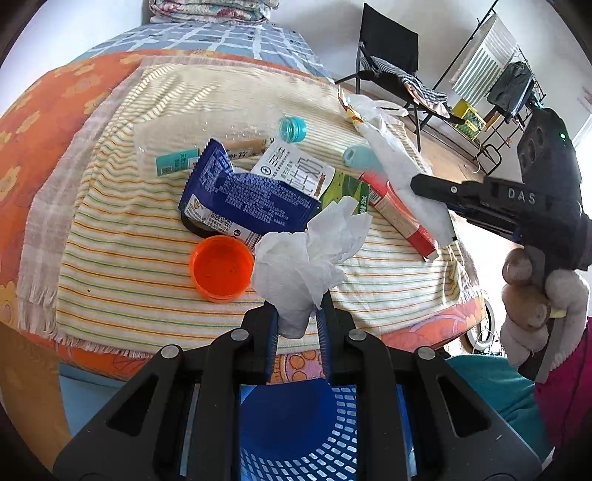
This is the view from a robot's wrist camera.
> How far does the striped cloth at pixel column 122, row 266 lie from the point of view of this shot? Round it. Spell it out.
fourteen centimetres
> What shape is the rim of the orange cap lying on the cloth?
Round
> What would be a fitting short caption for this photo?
Gripper holding crumpled tissue over basket
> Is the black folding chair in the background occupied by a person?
No, nobody is sitting there
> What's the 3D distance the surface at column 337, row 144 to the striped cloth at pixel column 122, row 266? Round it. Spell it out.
thirty-one centimetres
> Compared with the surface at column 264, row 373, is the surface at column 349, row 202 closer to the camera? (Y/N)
N
